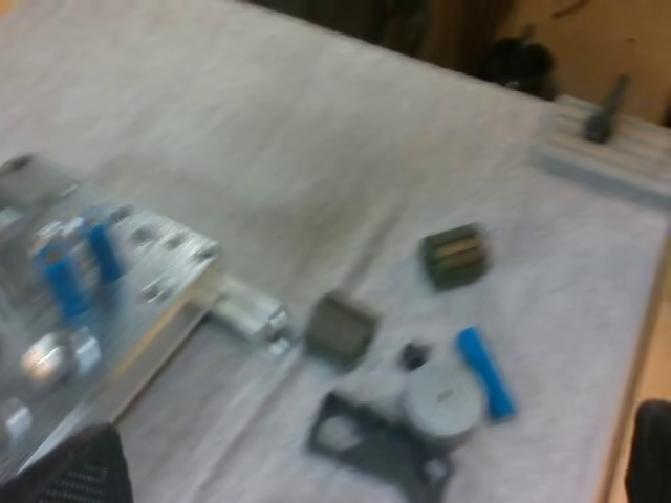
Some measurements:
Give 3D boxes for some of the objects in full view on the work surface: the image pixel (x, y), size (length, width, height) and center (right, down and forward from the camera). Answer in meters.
1. dark green block: [341, 330], [0.041, 0.038, 0.031], [0.004, 0.056, 0.416] m
2. dark green block: [457, 257], [0.042, 0.033, 0.032], [0.085, 0.008, 0.455] m

